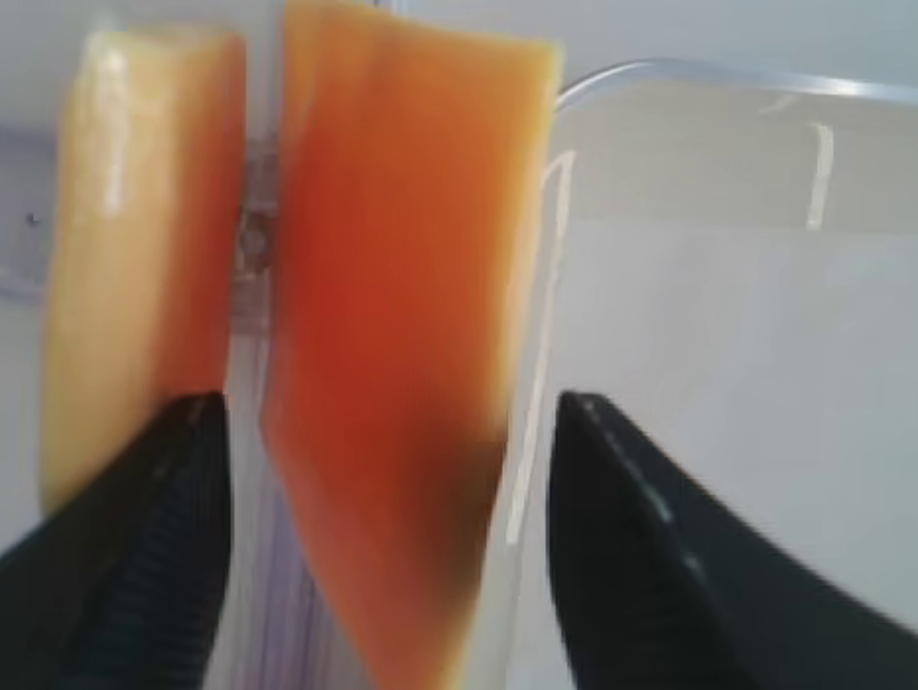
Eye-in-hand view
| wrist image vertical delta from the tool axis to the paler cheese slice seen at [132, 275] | up by 30 mm |
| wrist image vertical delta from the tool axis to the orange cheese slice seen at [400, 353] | up by 10 mm |
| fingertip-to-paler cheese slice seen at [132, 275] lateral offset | left by 26 mm |
